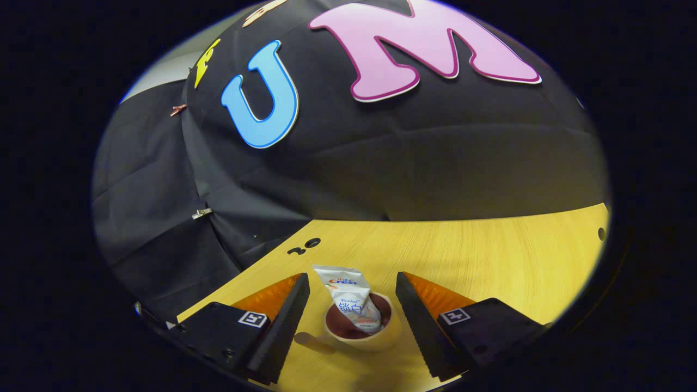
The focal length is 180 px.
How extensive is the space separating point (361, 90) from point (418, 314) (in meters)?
0.330

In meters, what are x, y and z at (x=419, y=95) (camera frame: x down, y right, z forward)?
(-0.193, 0.117, 0.211)

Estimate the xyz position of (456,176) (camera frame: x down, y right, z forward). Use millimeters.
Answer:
(-59, 215, 288)

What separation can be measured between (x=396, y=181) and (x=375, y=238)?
0.163 meters

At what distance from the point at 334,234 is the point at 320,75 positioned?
0.449m

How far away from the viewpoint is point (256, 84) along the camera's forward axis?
0.303 meters

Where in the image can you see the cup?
(381,340)

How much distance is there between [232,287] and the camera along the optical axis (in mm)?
344

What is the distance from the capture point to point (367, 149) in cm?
33.2

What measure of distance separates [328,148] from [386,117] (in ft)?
0.503

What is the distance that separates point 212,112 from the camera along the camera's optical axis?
0.404 metres

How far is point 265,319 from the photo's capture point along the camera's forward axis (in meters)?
0.064

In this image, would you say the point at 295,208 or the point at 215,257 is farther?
the point at 215,257

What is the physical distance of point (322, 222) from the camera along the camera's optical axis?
0.584 metres

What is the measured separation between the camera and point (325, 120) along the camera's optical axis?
31.7 cm

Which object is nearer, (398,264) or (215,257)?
(398,264)

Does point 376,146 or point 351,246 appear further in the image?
point 351,246

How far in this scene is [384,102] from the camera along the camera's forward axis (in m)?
0.245
